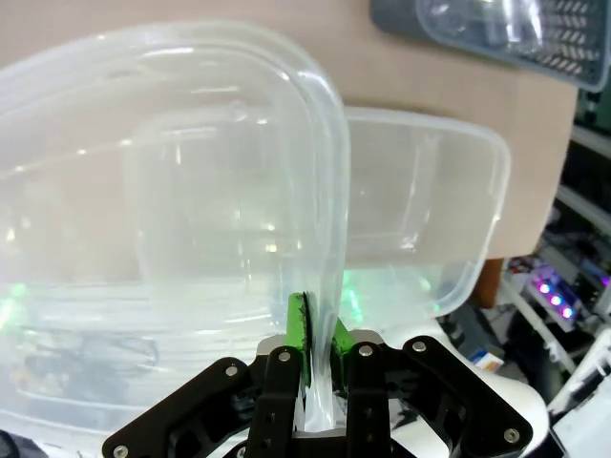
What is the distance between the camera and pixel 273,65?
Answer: The camera is 11 in from pixel 273,65.
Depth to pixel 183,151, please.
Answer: It's roughly 12 in from the lens.
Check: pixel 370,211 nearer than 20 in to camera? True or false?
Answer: true
